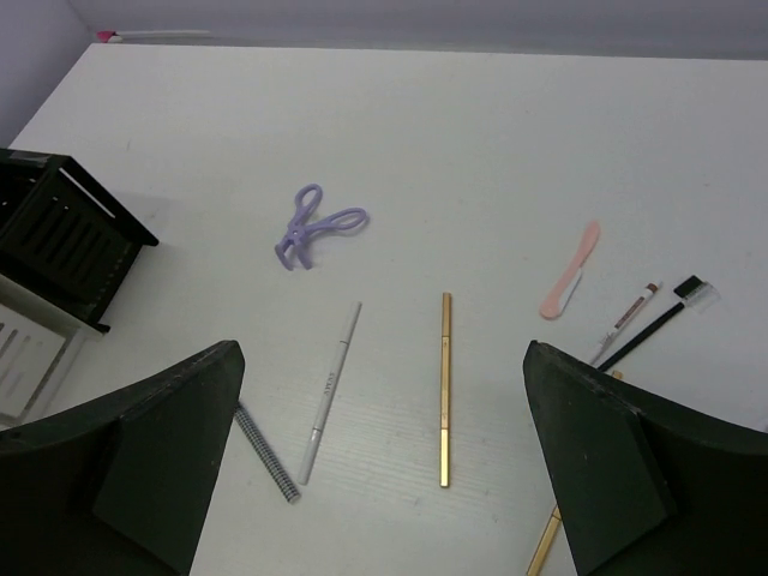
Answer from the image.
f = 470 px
**Which direction and how far sideways to align the fingertips with the slim white pencil @ <330, 390>?
(A) 4 centimeters right (B) 4 centimeters left**
B

**Along the approach direction, how far must the gripper still advance to reach the slim white pencil @ <330, 390>?
(A) 7 centimeters (B) 22 centimeters (C) 10 centimeters (D) 15 centimeters**
C

**quick check: the short dark ridged stick @ <268, 450> left or right of the tool tip
(A) right (B) left**
B

**What's the distance to the thin black brush @ <654, 327> from the camera position?
(A) 130 centimeters (B) 35 centimeters (C) 18 centimeters (D) 68 centimeters**
B

